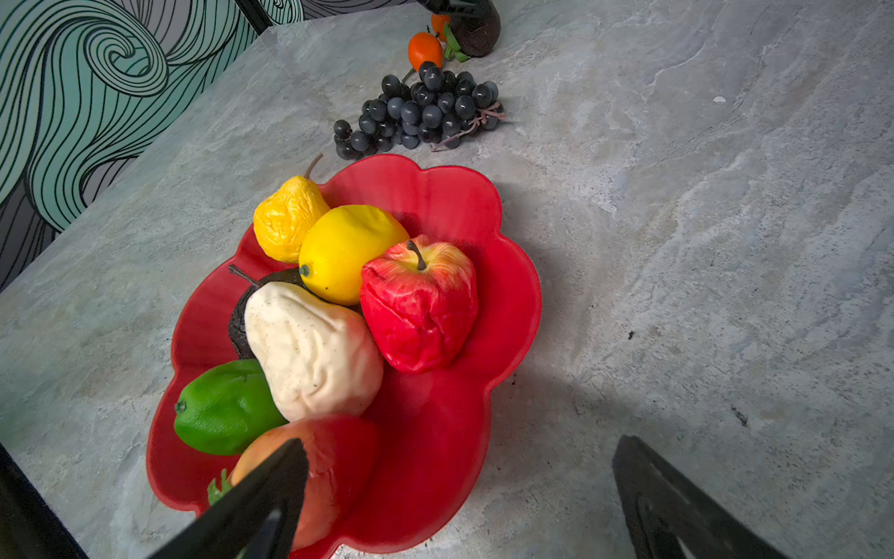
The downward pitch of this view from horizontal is 55 deg.
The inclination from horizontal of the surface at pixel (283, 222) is 38 deg.
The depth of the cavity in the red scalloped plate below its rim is 48 millimeters.
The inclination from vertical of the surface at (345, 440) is 13 deg.
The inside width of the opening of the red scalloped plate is 236 millimeters.
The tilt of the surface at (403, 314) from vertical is 42 deg.
